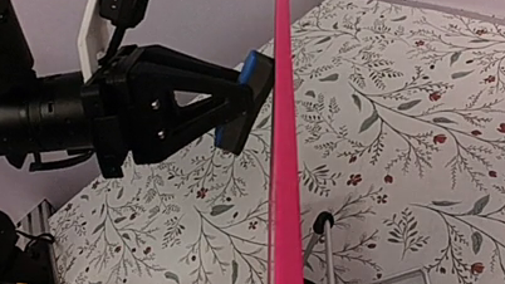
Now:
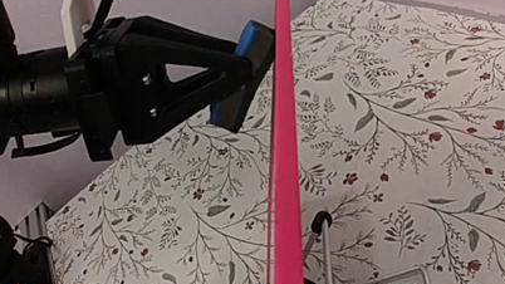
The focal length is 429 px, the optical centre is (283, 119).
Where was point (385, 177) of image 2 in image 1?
[389, 179]
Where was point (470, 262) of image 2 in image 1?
[473, 264]
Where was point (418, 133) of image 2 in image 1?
[423, 135]
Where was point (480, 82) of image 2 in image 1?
[485, 85]
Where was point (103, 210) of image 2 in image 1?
[106, 208]
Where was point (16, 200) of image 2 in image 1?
[19, 196]
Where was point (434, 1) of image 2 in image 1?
[439, 3]
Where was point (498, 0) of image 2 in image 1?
[503, 3]
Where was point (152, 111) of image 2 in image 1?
moved
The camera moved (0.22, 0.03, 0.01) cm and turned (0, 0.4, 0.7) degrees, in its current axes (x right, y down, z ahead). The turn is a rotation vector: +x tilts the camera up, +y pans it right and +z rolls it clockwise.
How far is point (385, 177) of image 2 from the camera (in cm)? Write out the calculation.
Same point in image 1: (389, 179)
Lens distortion: small
With the camera's turn undone = (389, 179) rotated by (0, -0.4, -0.7) degrees = (387, 178)
Disparity in x = 387 - 385 = 2 px, too small to triangulate
Depth by eye ≈ 44.2 cm
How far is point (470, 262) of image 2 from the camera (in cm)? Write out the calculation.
Same point in image 1: (473, 264)
Lens distortion: too large to triangulate
Depth by eye ≈ 32.9 cm
